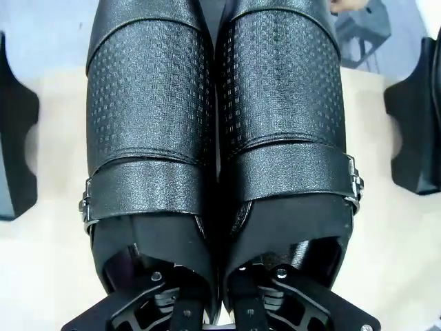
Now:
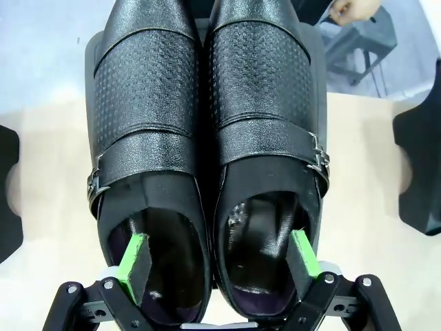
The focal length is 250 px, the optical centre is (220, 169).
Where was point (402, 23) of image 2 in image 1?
[398, 15]
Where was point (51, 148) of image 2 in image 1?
[71, 109]
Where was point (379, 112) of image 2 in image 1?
[371, 84]
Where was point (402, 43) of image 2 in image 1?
[396, 33]
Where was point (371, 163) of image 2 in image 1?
[365, 128]
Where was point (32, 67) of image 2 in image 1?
[35, 51]
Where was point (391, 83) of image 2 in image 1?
[385, 72]
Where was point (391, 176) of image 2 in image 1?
[383, 142]
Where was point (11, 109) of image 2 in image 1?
[30, 75]
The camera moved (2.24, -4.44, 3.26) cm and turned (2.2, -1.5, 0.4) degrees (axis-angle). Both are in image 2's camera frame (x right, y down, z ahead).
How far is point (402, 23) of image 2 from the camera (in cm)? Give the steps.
In image 1: (398, 15)
Lens distortion: too large to triangulate
Depth ≈ 126.6 cm
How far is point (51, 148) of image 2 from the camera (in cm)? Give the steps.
In image 1: (71, 109)
Lens distortion: too large to triangulate
Depth ≈ 28.4 cm
